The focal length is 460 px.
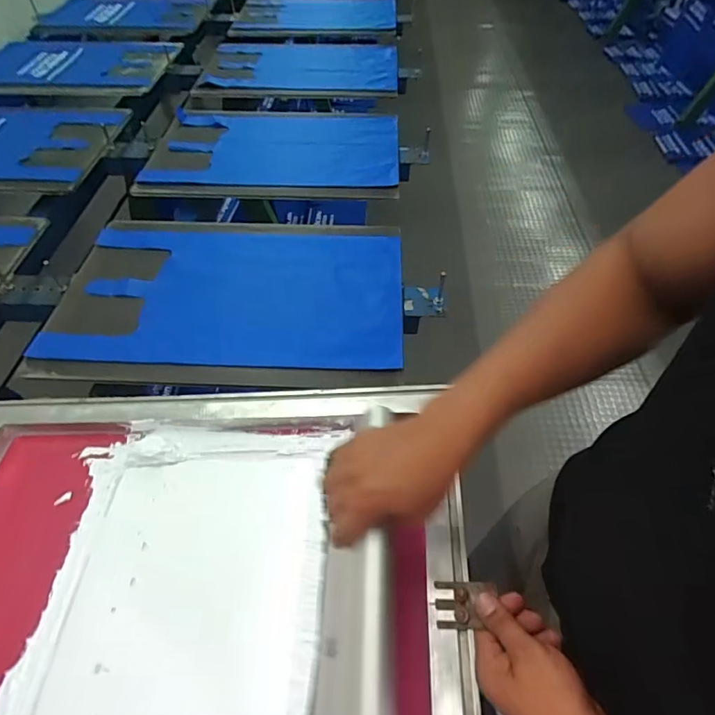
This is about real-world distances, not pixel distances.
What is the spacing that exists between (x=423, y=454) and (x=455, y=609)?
0.162 meters

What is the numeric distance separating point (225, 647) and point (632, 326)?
0.478m

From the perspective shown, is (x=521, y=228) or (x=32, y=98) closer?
(x=32, y=98)

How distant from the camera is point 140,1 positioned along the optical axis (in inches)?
69.65

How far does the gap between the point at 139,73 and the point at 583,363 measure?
5.006ft

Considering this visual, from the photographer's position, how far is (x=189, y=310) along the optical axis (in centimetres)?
80.3

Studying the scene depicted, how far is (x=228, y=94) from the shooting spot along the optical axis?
1.318 metres

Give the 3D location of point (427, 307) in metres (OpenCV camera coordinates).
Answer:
(0.124, -0.088, 0.806)

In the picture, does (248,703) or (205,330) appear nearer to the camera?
(248,703)

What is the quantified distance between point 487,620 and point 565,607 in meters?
0.126

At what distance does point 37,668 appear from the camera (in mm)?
445

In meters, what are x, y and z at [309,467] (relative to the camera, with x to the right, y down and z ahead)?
(-0.056, 0.128, 0.532)

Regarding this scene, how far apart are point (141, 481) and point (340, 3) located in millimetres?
1950

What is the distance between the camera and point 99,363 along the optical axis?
2.346 feet

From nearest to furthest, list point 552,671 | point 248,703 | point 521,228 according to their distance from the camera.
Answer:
point 552,671, point 248,703, point 521,228

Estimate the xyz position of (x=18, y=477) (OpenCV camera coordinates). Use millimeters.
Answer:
(-433, 154, 581)

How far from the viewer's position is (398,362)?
709 millimetres

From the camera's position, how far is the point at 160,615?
465 mm

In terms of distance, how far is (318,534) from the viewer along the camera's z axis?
47.0cm

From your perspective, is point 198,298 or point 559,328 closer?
point 559,328

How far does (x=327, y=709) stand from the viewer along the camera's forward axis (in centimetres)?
36.2

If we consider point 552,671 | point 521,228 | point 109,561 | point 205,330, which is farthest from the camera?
point 521,228

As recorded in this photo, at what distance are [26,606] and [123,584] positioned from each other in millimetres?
107
